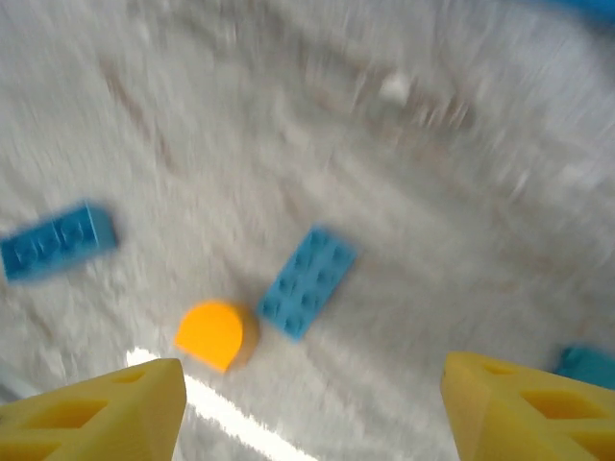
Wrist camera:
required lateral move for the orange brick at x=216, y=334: Left.
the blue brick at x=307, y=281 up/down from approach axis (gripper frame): 1.9 in down.
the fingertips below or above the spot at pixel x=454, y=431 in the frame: Above.
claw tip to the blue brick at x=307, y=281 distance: 5.0 in.
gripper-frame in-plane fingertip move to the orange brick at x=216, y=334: 1.9 in left, 2.2 in down.
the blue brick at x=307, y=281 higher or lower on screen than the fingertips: Higher.
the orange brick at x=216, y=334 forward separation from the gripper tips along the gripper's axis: 3.1 in.
